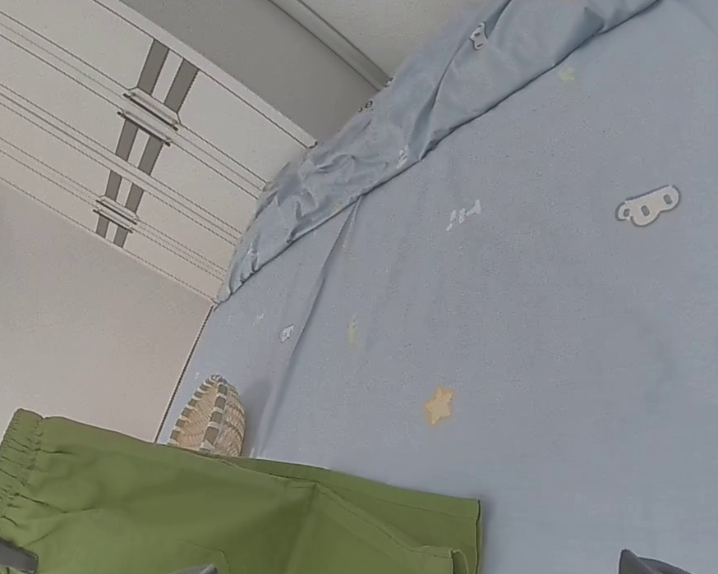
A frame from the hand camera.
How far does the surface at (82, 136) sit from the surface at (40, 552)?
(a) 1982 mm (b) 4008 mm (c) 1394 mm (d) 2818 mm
(a) 1982 mm

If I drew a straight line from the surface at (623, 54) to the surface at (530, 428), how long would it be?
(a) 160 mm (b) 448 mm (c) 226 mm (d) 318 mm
(b) 448 mm

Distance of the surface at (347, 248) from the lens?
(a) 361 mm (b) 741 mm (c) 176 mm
(b) 741 mm

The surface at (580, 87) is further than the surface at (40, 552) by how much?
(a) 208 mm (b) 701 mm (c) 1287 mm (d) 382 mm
(a) 208 mm

